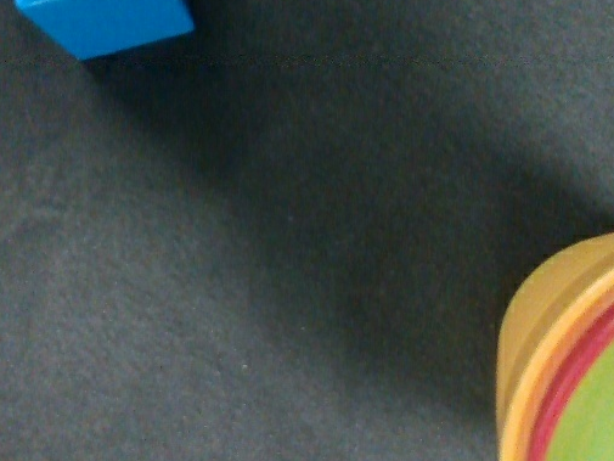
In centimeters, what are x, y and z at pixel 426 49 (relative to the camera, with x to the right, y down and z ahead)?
(3.0, -4.5, 18.8)

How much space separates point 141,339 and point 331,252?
53mm

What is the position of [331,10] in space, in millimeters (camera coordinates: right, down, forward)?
(6, -55, 189)

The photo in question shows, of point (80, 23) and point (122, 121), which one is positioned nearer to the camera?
point (80, 23)

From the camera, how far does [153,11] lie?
0.565 feet

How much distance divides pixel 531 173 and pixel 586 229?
0.76 inches

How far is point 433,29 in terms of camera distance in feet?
0.616

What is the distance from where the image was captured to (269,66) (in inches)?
7.44

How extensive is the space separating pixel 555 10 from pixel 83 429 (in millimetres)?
158

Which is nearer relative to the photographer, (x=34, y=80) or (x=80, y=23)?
(x=80, y=23)

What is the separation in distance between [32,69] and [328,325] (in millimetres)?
100

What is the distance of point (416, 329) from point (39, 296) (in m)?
0.096

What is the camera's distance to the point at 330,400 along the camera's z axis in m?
0.185

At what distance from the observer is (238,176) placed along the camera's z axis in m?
0.188

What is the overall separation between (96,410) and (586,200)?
134 millimetres

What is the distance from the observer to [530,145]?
186mm

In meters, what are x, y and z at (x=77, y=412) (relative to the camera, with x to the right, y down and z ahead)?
(-0.058, 0.046, 0.188)

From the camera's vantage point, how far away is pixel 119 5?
164 millimetres

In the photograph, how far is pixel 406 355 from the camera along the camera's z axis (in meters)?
0.185

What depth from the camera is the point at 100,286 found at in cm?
18.9
